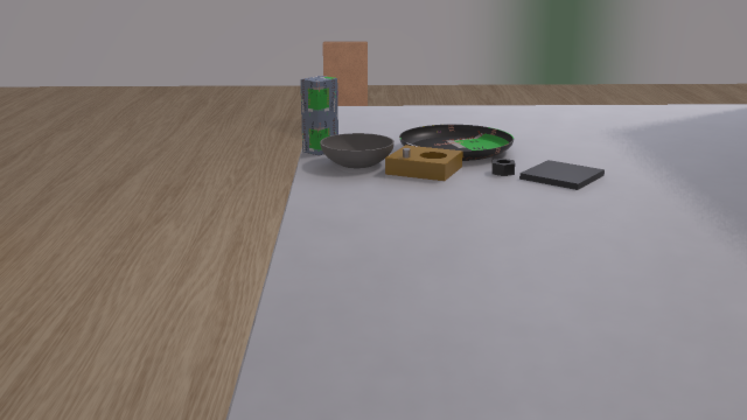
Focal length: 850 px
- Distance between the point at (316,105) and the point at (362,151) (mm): 106 mm
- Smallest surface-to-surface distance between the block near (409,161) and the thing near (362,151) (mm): 5 mm
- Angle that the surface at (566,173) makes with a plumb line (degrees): 90 degrees
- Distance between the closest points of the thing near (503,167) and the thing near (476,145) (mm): 30 mm
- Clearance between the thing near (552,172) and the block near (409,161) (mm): 75 mm
